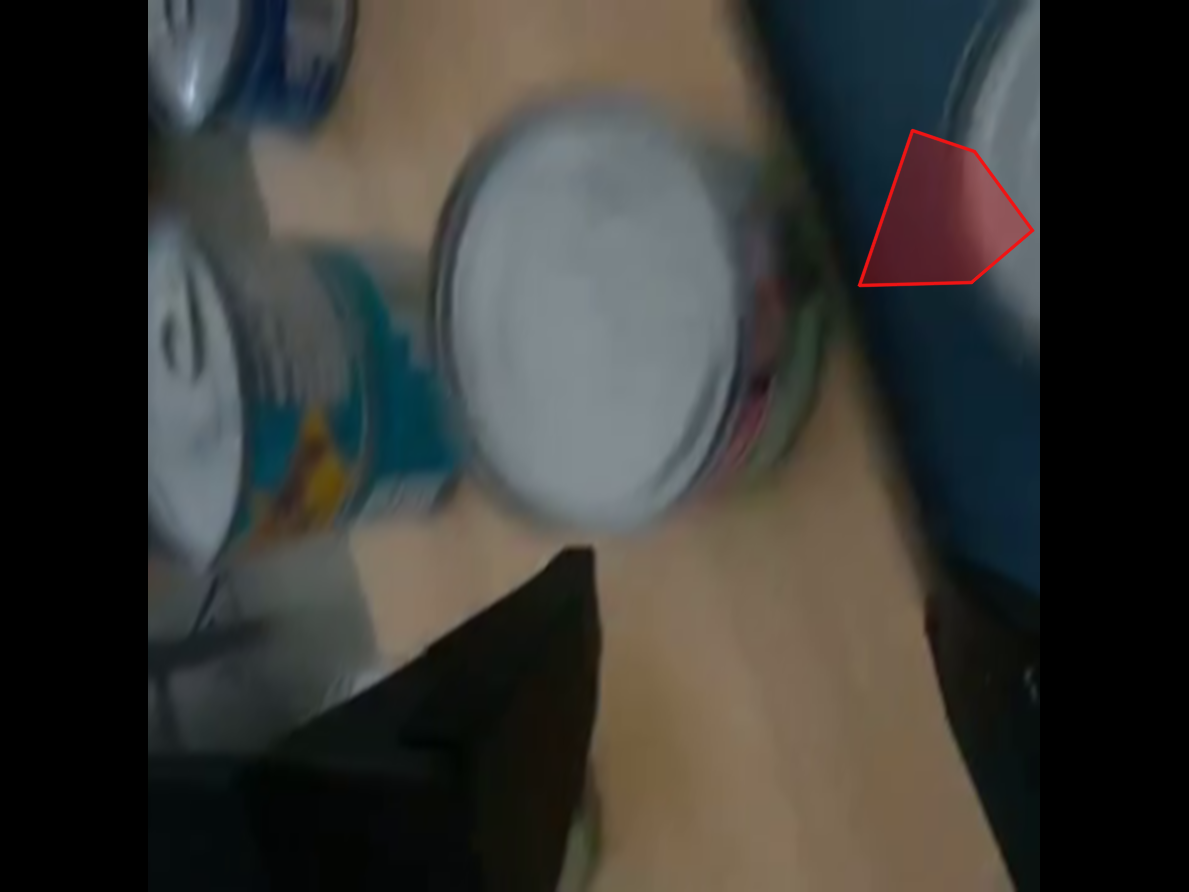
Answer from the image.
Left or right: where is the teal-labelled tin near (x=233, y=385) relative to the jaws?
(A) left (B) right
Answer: A
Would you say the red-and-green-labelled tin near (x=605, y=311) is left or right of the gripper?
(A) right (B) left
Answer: B
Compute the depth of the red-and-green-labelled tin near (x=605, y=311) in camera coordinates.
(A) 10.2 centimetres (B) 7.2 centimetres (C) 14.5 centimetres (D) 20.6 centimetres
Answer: C
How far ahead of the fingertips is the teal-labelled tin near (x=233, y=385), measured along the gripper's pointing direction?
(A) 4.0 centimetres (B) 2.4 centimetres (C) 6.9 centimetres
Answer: C
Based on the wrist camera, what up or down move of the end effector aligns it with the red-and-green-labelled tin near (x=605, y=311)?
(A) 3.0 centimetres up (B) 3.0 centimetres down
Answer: A
